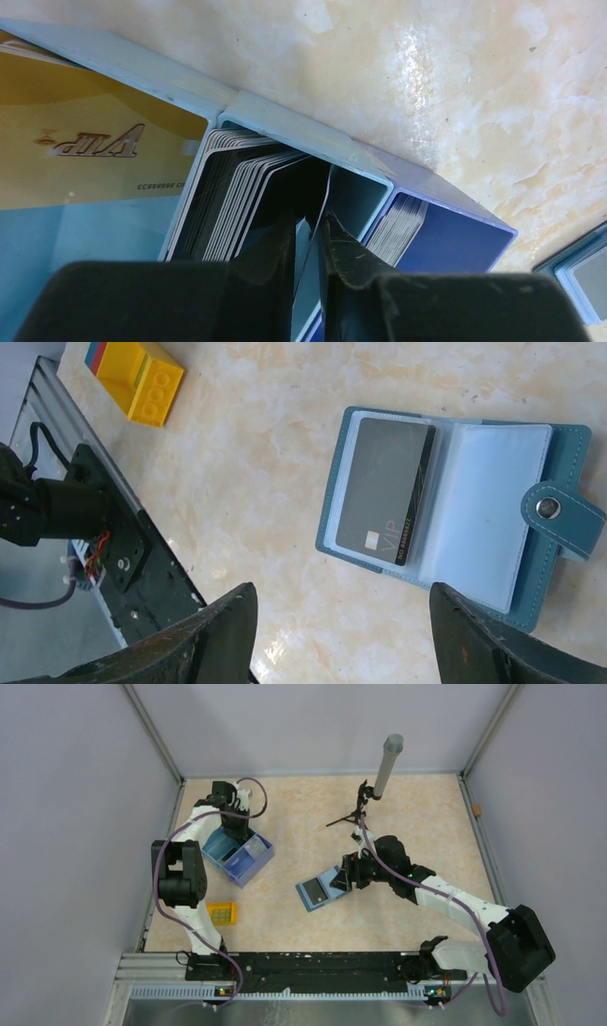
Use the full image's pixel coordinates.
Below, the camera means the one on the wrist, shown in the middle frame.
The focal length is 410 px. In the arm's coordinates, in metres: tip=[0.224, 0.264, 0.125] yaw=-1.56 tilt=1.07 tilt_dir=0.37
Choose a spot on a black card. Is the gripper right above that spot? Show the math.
Black card: pixel (388, 490)
Where the gripper would land: (448, 584)
Offset right in the image ≈ -0.031 m
Offset up in the image ≈ 0.057 m
Image right, in the arm's axes = (cos(yaw), sin(yaw)) = (cos(-1.56), sin(-1.56)) = (0.011, -1.000)
Image up, in the arm's axes = (-sin(yaw), cos(yaw)) = (1.000, 0.011)
Move = offset right × image right + offset up × image up = -0.031 × (0.011, -1.000) + 0.057 × (1.000, 0.011) = (0.057, 0.032) m
Target = tip + move = (0.224, 0.264) + (0.057, 0.032) = (0.281, 0.296) m
Distance to move = √(0.057² + 0.032²) = 0.065 m
Lined up (within 0.02 m)? 0.065 ≥ 0.02, so no
